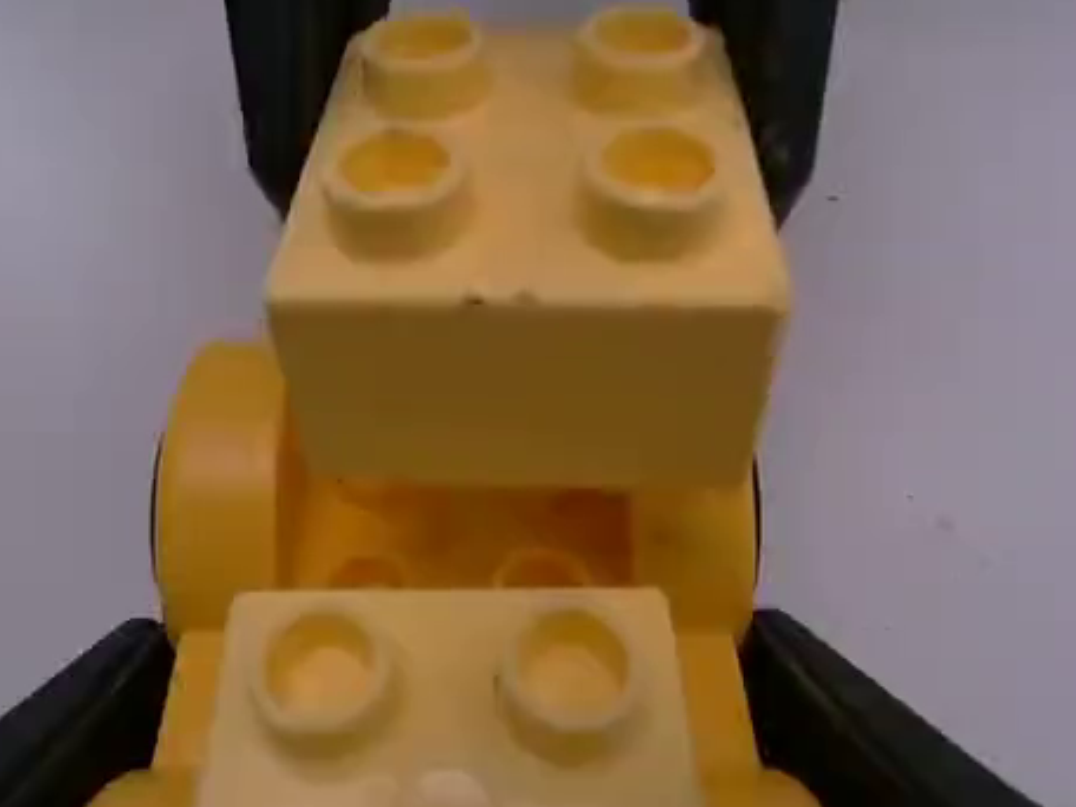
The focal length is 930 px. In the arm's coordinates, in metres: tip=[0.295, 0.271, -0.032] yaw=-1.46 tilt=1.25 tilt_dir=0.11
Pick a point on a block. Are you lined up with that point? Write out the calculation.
Block: pixel (532, 289)
Spot straight below the gripper: (460, 668)
Offset right in the image ≈ 0.005 m
Offset up in the image ≈ 0.000 m
Image right, in the arm's axes = (cos(yaw), sin(yaw)) = (cos(-1.46), sin(-1.46)) = (0.111, -0.994)
Image up, in the arm's axes = (-sin(yaw), cos(yaw)) = (0.994, 0.111)
Move = offset right · image right + offset up · image up = 0.005 · (0.111, -0.994) + 0.000 · (0.994, 0.111) = (0.001, -0.005) m
Goal = tip + move = (0.295, 0.271) + (0.001, -0.005) = (0.296, 0.266) m
Distance to move = √(0.001² + (-0.005)²) = 0.005 m
Lined up (within 0.02 m)? 0.005 < 0.02, so yes
